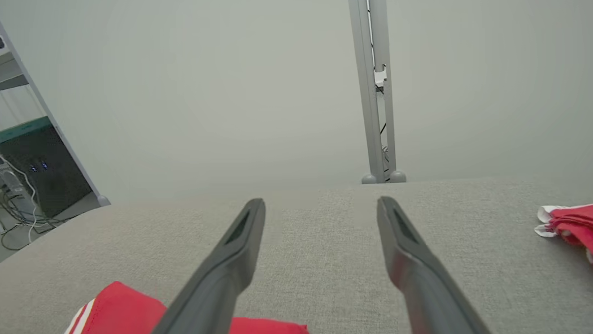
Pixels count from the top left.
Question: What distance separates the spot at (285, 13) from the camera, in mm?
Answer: Around 546 mm.

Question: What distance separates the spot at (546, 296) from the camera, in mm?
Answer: Around 194 mm.

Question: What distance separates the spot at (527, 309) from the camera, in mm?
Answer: Around 190 mm.

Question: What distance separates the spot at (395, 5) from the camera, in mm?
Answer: Around 497 mm.

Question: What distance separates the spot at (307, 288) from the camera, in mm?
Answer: Around 257 mm.

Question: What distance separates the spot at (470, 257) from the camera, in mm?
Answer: Around 242 mm.

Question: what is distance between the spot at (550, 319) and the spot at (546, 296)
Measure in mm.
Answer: Around 19 mm.

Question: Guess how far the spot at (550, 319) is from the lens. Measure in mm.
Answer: Around 180 mm.

